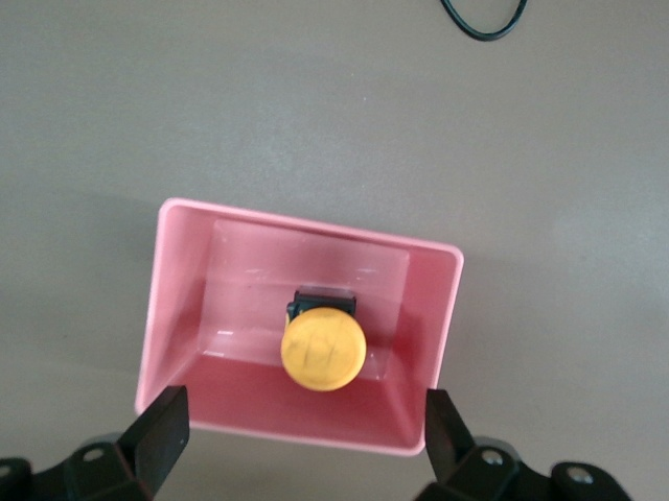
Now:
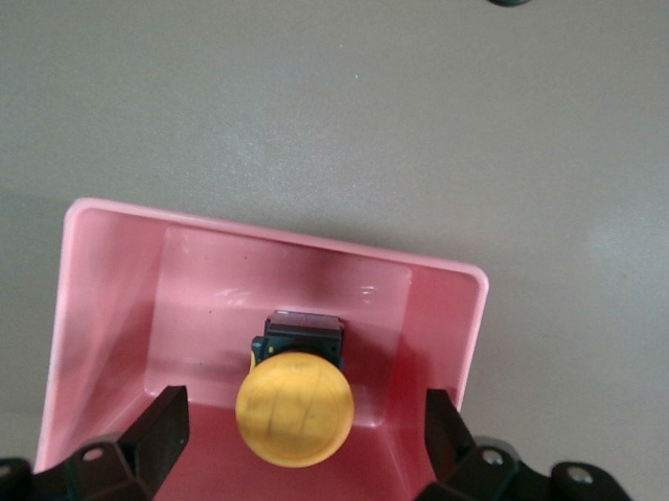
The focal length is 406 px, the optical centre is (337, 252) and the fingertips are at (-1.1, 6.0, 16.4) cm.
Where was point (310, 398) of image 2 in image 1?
[334, 339]
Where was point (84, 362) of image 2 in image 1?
[164, 326]
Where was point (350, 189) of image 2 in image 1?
[360, 188]
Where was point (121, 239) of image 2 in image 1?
[188, 229]
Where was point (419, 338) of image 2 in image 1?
[414, 307]
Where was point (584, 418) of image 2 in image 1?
[550, 377]
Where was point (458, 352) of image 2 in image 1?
[442, 315]
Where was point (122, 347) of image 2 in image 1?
[185, 314]
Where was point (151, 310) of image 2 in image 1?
[203, 286]
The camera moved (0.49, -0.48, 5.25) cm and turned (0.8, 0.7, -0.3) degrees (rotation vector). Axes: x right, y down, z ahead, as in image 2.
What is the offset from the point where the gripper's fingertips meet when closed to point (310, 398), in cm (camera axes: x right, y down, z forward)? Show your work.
Match in image 1: (334, 339)
Lens distortion: small
Corrected for the turn = (334, 339) rotated by (-0.8, -0.7, 0.3) degrees = (329, 345)
Shift in y = 345 - 398 = -53 px
Pixels from centre = 345 - 252 = 93 px
Depth = (focal length × move down - pixels from centre × move ahead) / shift = (406 × (-0.48) - 93 × 5.25) / (-53) = (-194.88 - 488.25) / (-53) = -683.13 / (-53) = 12.9 cm
Right of the camera = (x - centre x) × depth / focal length = (310 - 337) × 12.9 / 406 = -0.9 cm
Down from the camera = (y - centre y) × depth / focal length = (398 - 252) × 12.9 / 406 = 4.6 cm
From the fingertips = (right, down, depth) - fingertips = (-0.9, 4.6, 12.9) - (-1.1, 6.0, 16.4) = (0.2, -1.4, -3.5) cm
If I closed now, would that point be between the fingertips? maybe
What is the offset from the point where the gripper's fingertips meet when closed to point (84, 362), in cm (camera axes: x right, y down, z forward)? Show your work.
Match in image 1: (164, 326)
Lens distortion: small
Corrected for the turn = (164, 326) rotated by (-0.8, -0.7, 0.3) degrees = (157, 331)
Shift in x = 157 - 84 = 73 px
Pixels from centre = 157 - 337 = -180 px
Depth = (focal length × move right - pixels from centre × move ahead) / shift = (406 × 0.49 - (-180) × 5.25) / 73 = (198.94 - (-945)) / 73 = 1143.94 / 73 = 15.7 cm
Right of the camera ≈ -10.0 cm
Down from the camera ≈ 4.3 cm
From the fingertips = (right, down, depth) - fingertips = (-10.0, 4.3, 15.7) - (-1.1, 6.0, 16.4) = (-8.9, -1.7, -0.7) cm
If I closed now, would that point be between the fingertips? no
